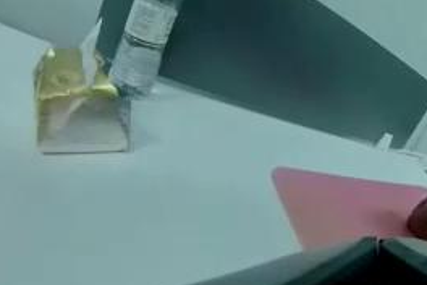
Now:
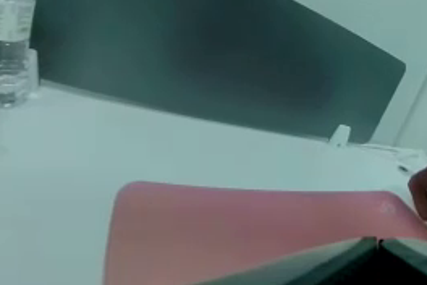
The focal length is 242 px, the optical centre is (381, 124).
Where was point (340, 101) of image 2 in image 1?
[383, 113]
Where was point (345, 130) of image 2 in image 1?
[388, 137]
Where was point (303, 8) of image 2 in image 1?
[377, 45]
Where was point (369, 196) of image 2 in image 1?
[413, 188]
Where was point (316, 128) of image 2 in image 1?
[364, 134]
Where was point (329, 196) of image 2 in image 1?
[389, 185]
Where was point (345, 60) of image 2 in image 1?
[397, 84]
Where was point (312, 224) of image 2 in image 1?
[388, 201]
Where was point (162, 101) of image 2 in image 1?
[265, 104]
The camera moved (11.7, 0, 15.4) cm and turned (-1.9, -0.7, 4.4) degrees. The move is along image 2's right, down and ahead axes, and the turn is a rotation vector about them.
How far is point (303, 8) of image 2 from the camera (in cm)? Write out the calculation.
Match in image 1: (377, 45)
Lens distortion: too large to triangulate
Depth by eye ≈ 38.9 cm
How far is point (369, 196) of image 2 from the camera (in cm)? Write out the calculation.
Match in image 1: (413, 188)
Lens distortion: small
With the camera's turn undone = (413, 188) rotated by (1.9, 0.7, -4.4) degrees = (420, 177)
Disparity in x = 420 − 369 = 51 px
Pixels from centre = 420 − 381 = 39 px
Depth = (focal length × move right − pixels from centre × move ahead) ÷ disparity = (242 × 11.7 − 39 × 15.4) ÷ 51 = (2831.4 − 600.6) ÷ 51 = 2230.8 ÷ 51 = 43.7 cm
